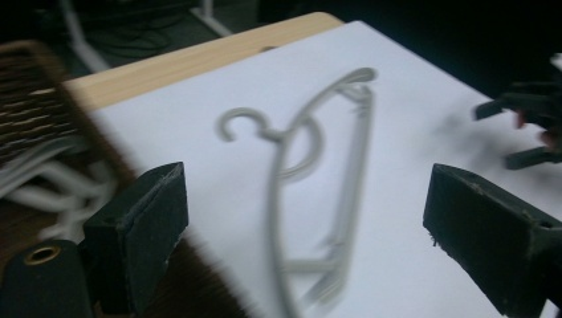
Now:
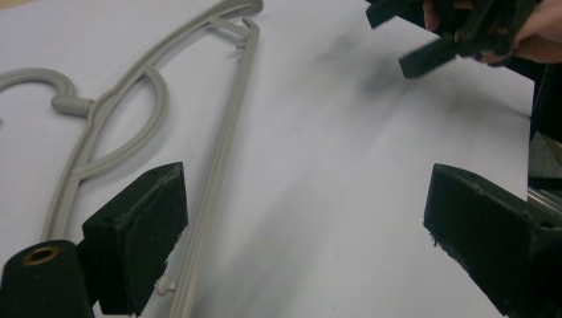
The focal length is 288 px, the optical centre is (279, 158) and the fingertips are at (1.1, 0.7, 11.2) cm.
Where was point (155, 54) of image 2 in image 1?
[312, 105]
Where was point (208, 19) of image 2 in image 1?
[340, 83]
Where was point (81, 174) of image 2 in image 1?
[282, 175]
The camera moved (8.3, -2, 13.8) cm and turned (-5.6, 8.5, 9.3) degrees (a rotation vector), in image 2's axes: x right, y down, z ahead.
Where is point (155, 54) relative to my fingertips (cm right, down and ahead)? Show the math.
Match in image 1: (312, 105)
Lens distortion: small
Without the rotation = (312, 105) rotated by (5.6, -8.5, -9.3) degrees = (258, 74)
Parallax in x = 258 - 155 = 103 px
Pixels from centre = 258 - 279 = -21 px
Depth = (focal length * move right - pixels from centre * move ahead) / parallax = (288 * 8.3 - (-21) * 13.8) / 103 = (2390.4 - (-289.8)) / 103 = 2680.2 / 103 = 26.0 cm
Right of the camera = (x - centre x) * depth / focal length = (155 - 279) * 26.0 / 288 = -11.2 cm
Down from the camera = (y - centre y) * depth / focal length = (54 - 158) * 26.0 / 288 = -9.4 cm
From the fingertips = (right, down, depth) - fingertips = (-11.2, -9.4, 26.0) - (1.1, 0.7, 11.2) = (-12.3, -10.1, 14.8) cm
Between the fingers? no
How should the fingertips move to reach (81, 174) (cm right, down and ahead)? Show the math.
Match in image 1: (282, 175)
Lens distortion: small
Without the rotation = (282, 175) rotated by (5.6, -8.5, -9.3) degrees = (240, 150)
Parallax in x = 240 - 81 = 159 px
Pixels from centre = 240 - 279 = -39 px
Depth = (focal length * move right - pixels from centre * move ahead) / parallax = (288 * 8.3 - (-39) * 13.8) / 159 = (2390.4 - (-538.2)) / 159 = 2928.6 / 159 = 18.4 cm
Right of the camera: about -12.8 cm
Down from the camera: about 1.0 cm
From the fingertips = (right, down, depth) - fingertips = (-12.8, 1.0, 18.4) - (1.1, 0.7, 11.2) = (-13.9, 0.3, 7.2) cm
Between the fingers? no
